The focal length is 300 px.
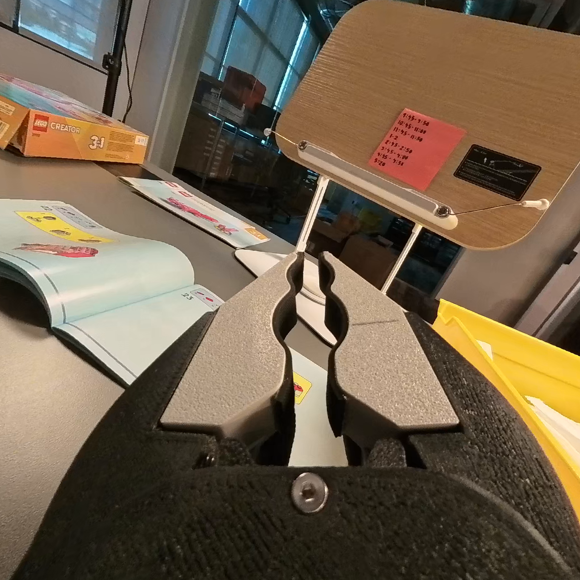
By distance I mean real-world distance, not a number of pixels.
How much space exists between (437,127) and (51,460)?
41.3 centimetres

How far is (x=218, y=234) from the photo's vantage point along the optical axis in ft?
1.51

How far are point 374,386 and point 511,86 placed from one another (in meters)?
0.39

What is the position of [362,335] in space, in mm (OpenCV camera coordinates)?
(21, 13, 86)

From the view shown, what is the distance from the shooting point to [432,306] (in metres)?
3.39

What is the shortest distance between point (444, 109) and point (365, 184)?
12.2cm

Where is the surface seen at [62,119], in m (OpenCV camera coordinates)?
(-0.311, -0.237, 0.439)

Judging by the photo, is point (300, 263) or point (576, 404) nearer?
point (300, 263)

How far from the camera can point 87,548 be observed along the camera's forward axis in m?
0.05

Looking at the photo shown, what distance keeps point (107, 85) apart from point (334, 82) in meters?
0.80

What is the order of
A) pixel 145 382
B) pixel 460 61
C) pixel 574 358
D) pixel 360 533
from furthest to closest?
pixel 460 61 > pixel 574 358 > pixel 145 382 > pixel 360 533

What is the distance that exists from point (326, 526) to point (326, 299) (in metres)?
0.07

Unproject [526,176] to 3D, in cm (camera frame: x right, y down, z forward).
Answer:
(23.6, -11.3, 28.0)

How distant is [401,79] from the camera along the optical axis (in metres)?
0.35

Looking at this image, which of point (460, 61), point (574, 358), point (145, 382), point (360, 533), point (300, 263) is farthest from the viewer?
point (460, 61)

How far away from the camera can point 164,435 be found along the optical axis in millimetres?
66

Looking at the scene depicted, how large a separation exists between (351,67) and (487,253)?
377.9 cm

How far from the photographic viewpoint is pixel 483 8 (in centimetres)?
271.6

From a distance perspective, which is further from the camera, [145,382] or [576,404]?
[576,404]

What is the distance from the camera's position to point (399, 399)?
0.07 metres

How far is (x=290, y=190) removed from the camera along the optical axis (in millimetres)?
4348

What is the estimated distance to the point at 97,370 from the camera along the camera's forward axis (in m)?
0.19

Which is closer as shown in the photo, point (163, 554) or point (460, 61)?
point (163, 554)
